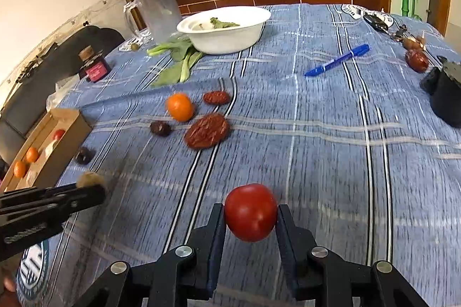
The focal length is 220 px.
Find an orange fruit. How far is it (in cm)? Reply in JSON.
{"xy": [179, 106], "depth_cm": 21.9}
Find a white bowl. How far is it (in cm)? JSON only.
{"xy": [209, 40], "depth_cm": 28.7}
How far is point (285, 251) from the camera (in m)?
0.085
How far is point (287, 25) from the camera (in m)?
0.354
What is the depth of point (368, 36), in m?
0.287
